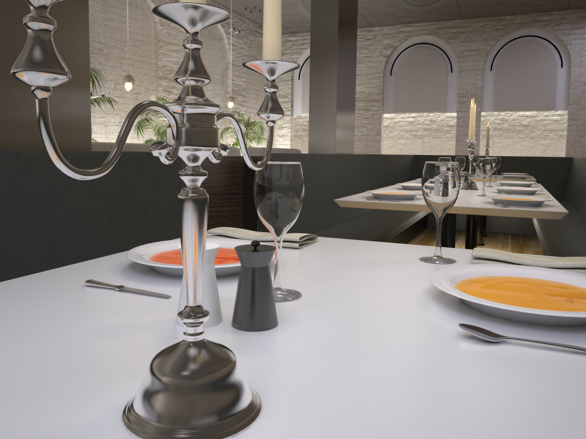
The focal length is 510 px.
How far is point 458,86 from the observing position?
1085 cm

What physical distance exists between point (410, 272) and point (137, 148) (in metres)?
5.99

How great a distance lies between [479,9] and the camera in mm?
9933

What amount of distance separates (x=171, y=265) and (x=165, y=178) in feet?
3.86

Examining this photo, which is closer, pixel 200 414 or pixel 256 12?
pixel 200 414

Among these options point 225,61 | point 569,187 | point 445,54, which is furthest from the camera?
point 445,54

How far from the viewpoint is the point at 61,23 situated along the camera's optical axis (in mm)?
2104

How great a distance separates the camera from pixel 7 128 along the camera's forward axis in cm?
190

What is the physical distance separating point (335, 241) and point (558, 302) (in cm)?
70

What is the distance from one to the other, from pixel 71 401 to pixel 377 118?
1148 cm

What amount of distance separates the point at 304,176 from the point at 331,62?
7.77 ft

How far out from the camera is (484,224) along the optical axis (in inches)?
248

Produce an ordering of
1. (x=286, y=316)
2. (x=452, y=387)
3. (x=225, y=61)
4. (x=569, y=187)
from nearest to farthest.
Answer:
(x=452, y=387) < (x=286, y=316) < (x=569, y=187) < (x=225, y=61)

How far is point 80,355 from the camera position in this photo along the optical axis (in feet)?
1.99

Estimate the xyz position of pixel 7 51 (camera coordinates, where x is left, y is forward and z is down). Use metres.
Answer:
(1.06, 1.89, -0.55)

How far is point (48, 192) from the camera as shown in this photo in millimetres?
1541

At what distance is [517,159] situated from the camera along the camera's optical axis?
6.78 meters

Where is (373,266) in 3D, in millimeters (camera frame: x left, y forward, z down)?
(-177, 1107, 149)

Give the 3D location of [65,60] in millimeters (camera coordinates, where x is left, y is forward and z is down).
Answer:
(956, 2130, -580)

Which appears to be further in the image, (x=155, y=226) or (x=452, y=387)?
(x=155, y=226)

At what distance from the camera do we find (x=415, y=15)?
10.4 metres

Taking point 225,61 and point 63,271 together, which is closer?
point 63,271

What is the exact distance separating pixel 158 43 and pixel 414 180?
5287 mm
